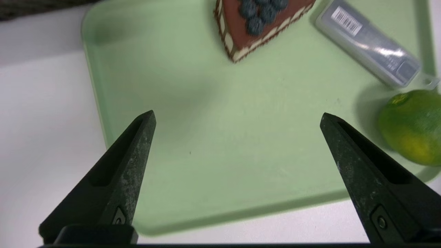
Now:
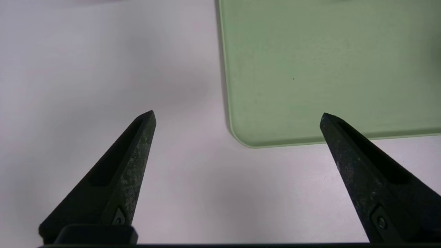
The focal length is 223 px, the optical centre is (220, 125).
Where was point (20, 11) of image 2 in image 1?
out of view
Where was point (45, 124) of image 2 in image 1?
out of view
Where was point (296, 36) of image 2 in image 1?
[189, 104]
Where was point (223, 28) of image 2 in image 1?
[104, 101]
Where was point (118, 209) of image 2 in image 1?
on the gripper
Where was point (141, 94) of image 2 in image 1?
[13, 185]
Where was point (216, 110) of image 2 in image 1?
hidden
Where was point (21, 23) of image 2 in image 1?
out of view
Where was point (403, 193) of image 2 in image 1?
on the gripper
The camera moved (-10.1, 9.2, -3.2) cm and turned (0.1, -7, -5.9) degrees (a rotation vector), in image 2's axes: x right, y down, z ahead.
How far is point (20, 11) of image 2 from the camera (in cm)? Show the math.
Match in image 1: out of view, so can't triangulate
Depth ≈ 33.1 cm
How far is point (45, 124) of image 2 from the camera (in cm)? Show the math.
Match in image 1: out of view, so can't triangulate
Depth ≈ 33.6 cm
